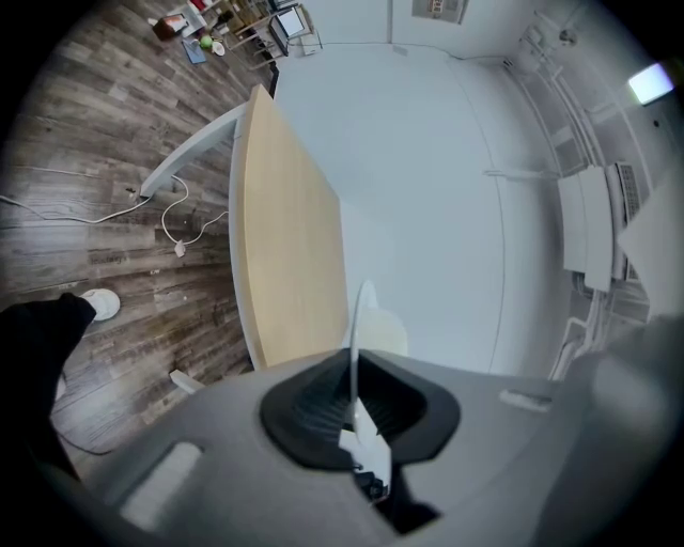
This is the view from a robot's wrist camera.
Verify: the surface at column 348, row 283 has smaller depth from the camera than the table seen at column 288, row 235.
no

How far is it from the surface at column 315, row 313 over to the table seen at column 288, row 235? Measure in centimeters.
32.1 centimeters

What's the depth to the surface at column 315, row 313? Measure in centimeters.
60.6 centimeters

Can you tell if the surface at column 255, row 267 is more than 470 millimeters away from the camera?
no

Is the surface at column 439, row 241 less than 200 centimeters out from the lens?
yes

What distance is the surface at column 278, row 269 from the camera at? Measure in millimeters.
375 millimeters

